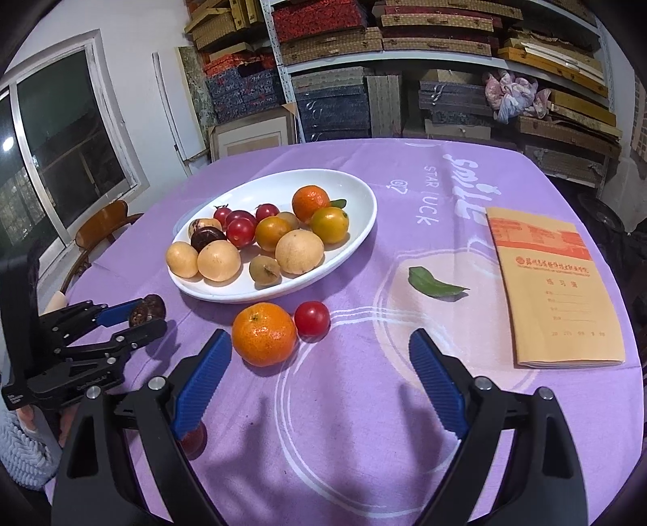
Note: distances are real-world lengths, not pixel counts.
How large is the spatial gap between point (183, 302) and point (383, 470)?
0.839ft

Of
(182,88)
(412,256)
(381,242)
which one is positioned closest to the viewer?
(412,256)

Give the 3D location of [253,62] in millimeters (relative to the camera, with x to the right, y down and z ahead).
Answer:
(-461, -1405, 1235)

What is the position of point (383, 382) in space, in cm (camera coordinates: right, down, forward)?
(4.4, 8.0, 15.4)

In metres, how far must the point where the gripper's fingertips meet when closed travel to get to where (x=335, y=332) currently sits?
0.065

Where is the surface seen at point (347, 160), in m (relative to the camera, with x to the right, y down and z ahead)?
(0.057, -0.217, 0.475)

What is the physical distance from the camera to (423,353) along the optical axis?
94mm

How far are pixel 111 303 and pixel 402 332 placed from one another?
0.401m

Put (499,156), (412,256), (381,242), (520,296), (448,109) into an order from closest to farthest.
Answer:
(520,296), (412,256), (381,242), (499,156), (448,109)

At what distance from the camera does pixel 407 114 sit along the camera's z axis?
1.112m

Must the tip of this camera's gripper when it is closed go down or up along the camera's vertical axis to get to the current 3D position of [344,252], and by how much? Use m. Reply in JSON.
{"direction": "up", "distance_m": 0.048}

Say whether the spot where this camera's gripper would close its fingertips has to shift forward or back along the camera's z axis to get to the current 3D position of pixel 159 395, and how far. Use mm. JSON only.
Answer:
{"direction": "back", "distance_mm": 68}

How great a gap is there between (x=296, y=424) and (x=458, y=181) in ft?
1.255

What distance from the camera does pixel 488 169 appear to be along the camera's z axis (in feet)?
1.190

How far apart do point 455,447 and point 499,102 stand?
1275 millimetres

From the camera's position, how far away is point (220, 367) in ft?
0.313

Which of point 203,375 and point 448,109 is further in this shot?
point 448,109

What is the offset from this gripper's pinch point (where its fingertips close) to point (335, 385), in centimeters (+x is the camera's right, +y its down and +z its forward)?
(1.0, 4.7, 3.0)

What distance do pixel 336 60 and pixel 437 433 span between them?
1.397 metres

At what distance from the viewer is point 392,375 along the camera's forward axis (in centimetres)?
15.6

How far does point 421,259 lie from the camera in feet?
0.757

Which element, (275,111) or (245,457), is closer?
(245,457)

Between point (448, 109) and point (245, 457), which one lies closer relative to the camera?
point (245, 457)

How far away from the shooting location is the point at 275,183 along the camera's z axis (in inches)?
14.73

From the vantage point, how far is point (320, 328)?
0.600 feet

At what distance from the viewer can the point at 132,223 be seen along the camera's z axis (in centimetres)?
87.3

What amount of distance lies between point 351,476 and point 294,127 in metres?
1.414
